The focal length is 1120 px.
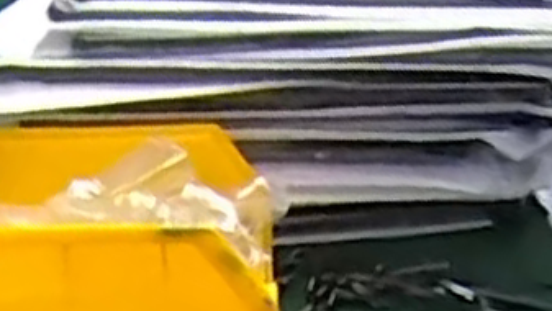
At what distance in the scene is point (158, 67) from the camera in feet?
1.643

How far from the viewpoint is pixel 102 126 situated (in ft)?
1.636

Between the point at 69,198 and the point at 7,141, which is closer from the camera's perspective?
the point at 69,198

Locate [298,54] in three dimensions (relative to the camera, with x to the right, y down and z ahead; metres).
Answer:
(0.010, -0.046, 0.508)

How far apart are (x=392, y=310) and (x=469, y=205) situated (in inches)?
3.30

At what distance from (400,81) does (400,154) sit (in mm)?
41

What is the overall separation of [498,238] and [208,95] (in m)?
0.157

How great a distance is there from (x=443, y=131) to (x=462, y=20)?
0.174 feet

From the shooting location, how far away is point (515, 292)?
0.495m

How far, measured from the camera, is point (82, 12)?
1.702 ft

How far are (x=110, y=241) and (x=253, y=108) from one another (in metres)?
0.125

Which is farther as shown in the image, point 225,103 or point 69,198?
point 225,103

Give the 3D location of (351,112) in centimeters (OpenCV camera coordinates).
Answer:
(3.5, -2.0, 51.8)

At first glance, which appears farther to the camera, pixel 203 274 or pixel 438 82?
pixel 438 82

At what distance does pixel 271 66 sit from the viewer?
0.508 meters

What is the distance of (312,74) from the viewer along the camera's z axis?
1.669ft

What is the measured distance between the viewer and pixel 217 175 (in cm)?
51.3

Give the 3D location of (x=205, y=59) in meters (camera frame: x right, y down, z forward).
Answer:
(-0.032, -0.043, 0.503)

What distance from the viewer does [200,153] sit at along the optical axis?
50.8 centimetres

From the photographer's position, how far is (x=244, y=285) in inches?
16.52

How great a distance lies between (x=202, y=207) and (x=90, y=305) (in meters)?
0.061
